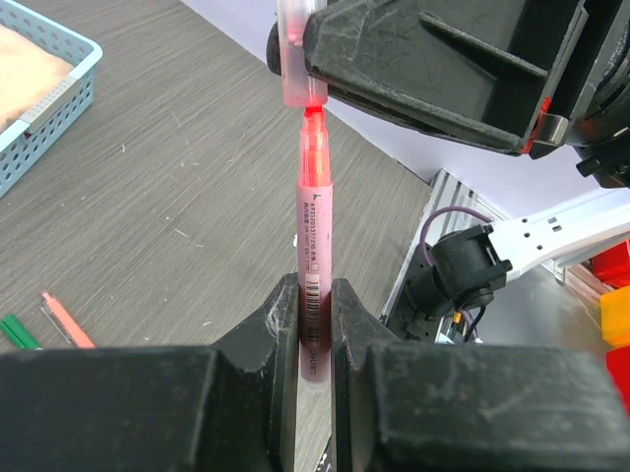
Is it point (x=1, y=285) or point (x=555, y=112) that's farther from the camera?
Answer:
point (x=1, y=285)
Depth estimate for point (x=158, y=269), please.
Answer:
~42.0 cm
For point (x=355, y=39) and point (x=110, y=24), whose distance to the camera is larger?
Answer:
point (x=110, y=24)
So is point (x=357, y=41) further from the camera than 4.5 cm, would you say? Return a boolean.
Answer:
true
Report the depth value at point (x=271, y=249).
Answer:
~49.6 cm
